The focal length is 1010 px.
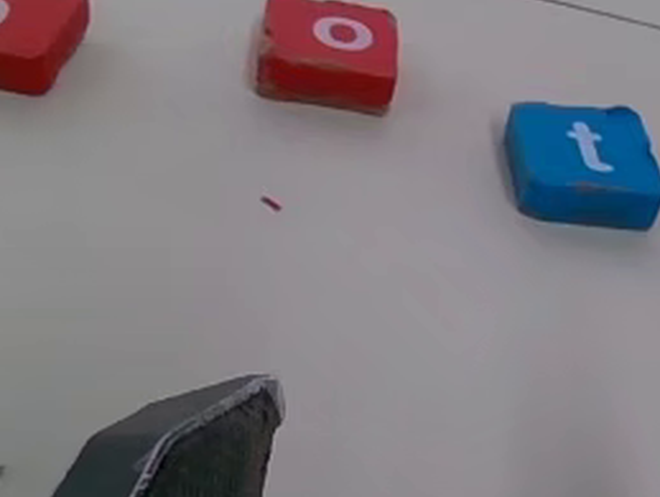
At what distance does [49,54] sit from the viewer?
0.217m

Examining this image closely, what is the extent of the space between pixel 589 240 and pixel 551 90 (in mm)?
58

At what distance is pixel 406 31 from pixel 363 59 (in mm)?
37

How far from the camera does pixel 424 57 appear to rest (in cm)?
25.6

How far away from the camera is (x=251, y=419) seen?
9.8 centimetres

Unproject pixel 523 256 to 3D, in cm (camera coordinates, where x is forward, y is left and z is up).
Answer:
(20.3, -4.0, -0.2)

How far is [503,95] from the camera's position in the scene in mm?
249

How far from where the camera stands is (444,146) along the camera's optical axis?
9.00 inches

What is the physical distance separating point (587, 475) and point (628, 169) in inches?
3.26

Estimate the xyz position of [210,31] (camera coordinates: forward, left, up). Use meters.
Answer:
(0.247, 0.027, 0.051)

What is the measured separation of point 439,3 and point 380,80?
6.0 centimetres

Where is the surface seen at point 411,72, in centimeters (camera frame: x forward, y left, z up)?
(25.0, -2.1, 4.3)

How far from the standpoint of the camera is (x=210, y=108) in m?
0.224

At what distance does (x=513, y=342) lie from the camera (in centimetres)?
18.2

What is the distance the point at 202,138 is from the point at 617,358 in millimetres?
96

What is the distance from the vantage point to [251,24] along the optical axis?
254mm

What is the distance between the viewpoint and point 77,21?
0.758 feet
